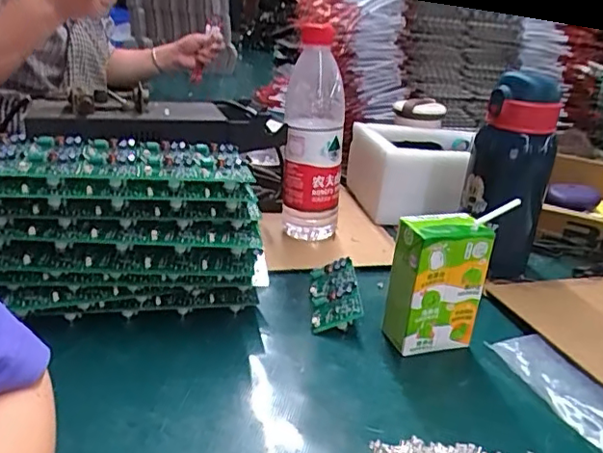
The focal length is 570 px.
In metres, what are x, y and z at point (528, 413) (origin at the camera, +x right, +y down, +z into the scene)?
(0.163, 0.135, 0.407)

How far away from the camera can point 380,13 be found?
0.81 metres

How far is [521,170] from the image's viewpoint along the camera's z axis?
2.021 ft

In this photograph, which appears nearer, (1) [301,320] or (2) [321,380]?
(2) [321,380]

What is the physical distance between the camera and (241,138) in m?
0.55

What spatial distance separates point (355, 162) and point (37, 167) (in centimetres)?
43.5

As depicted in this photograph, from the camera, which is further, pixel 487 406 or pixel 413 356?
pixel 413 356

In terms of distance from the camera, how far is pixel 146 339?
46.0cm

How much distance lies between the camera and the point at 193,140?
52.4 cm

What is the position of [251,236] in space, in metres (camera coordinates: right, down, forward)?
(-0.041, 0.008, 0.469)

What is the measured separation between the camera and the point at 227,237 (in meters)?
0.46

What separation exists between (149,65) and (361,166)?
2.306 ft

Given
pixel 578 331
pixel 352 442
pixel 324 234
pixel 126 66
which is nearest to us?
pixel 352 442

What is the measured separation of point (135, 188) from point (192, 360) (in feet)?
0.47

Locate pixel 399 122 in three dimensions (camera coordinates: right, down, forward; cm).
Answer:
(14.4, -15.3, 83.5)

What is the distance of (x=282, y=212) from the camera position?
629 millimetres

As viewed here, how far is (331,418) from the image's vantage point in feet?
1.26

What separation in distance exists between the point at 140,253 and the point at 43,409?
167 mm

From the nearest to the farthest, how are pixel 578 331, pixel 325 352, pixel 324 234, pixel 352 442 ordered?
pixel 352 442
pixel 325 352
pixel 578 331
pixel 324 234

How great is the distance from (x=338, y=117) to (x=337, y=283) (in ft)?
0.59

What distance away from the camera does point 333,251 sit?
624 millimetres

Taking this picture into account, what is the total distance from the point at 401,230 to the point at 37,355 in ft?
0.87

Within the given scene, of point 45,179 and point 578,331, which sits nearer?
point 45,179
